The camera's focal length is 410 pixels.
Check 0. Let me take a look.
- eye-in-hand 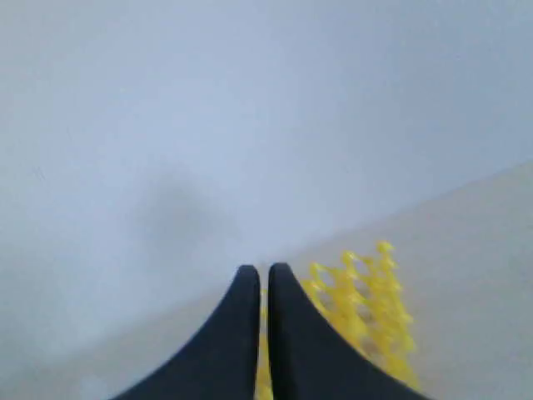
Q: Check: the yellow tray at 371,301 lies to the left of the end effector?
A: No
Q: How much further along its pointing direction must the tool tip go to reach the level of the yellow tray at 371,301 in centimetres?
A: Moving straight along its axis, the tool tip reaches the level of the yellow tray at 371,301 after 30.9 centimeters.
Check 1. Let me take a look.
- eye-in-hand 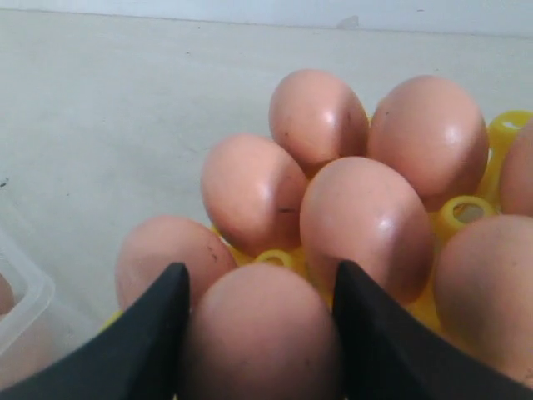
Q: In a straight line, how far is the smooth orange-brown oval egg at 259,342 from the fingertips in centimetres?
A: The Euclidean distance from the gripper fingertips to the smooth orange-brown oval egg at 259,342 is 3.3 centimeters.
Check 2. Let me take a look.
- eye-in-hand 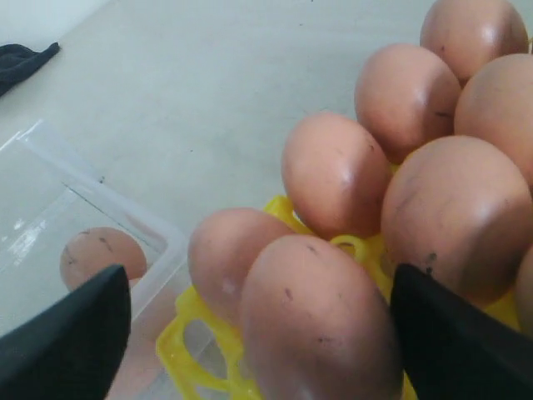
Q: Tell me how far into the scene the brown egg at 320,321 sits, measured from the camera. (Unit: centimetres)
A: The estimated depth of the brown egg at 320,321 from the camera is 9.1 centimeters.
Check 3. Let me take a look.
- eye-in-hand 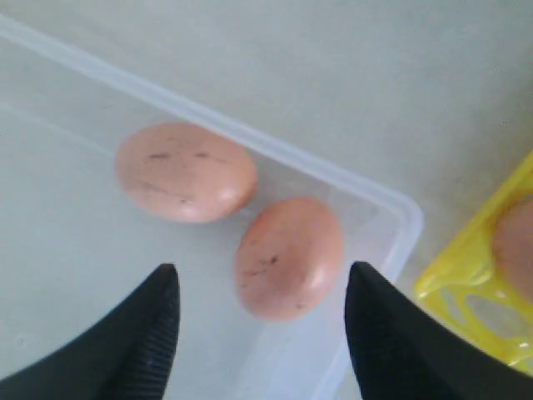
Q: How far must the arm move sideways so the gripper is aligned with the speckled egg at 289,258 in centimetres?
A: Centering the tool tip on the speckled egg at 289,258 calls for a sideways translation of 1.0 centimeters to the right.
